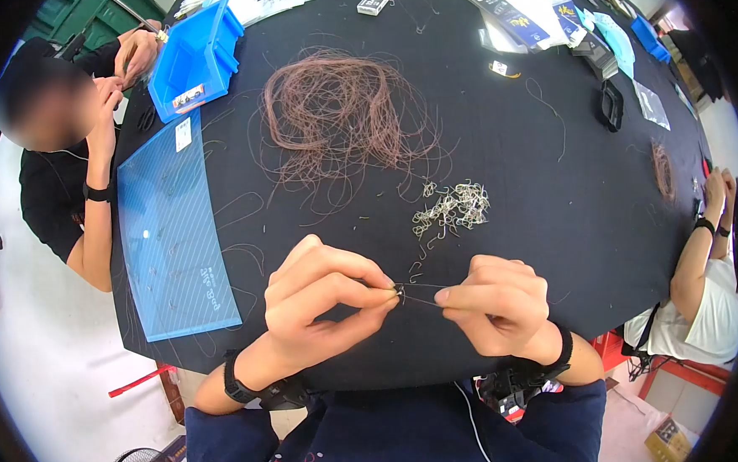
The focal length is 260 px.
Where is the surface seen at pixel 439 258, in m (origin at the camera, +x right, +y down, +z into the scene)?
(0.075, 0.029, 0.265)

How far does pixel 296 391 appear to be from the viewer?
236 millimetres

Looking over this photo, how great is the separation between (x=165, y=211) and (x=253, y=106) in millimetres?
192

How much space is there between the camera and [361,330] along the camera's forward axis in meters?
0.16

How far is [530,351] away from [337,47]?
42.0cm

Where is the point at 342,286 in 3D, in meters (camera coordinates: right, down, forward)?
(-0.015, 0.031, 0.141)

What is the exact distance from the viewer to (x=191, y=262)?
0.28 meters

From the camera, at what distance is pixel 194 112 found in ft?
0.94

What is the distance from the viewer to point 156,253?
276mm

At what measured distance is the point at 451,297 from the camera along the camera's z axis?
140 millimetres

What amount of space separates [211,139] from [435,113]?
29.1cm

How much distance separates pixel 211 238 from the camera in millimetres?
278

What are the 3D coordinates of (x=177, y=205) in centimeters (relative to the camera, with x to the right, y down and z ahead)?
(-26.2, -3.6, 28.0)

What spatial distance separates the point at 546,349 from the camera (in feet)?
0.59

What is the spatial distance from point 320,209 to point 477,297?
0.625ft

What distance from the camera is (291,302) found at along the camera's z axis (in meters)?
0.14

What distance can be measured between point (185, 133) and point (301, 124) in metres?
0.19

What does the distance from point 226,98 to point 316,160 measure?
0.597 feet
